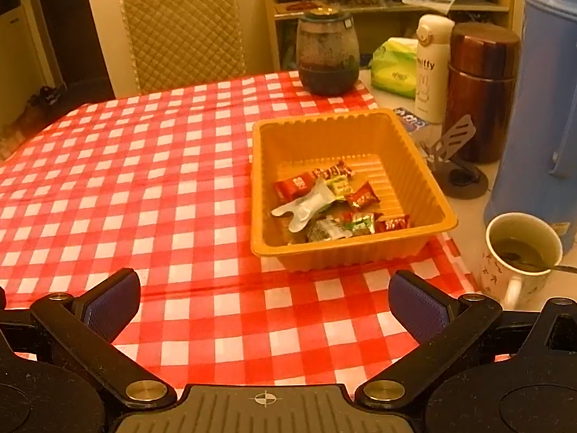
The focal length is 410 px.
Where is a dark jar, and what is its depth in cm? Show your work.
Location: (327, 51)
Endpoints: (295, 51), (359, 51)
Apparent span = 359 - 295 = 64 px
Actual span ~ 12.5 cm
Depth = focal length * actual span / apparent span = 410 * 12.5 / 64 = 80.1 cm
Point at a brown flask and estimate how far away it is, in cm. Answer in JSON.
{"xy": [480, 88], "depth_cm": 50.4}
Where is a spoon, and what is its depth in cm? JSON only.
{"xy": [521, 256], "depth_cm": 37.1}
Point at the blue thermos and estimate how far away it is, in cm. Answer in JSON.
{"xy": [563, 94], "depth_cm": 29.5}
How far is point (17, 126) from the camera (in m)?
2.59
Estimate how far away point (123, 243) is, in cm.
51.5
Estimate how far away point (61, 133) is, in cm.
82.9
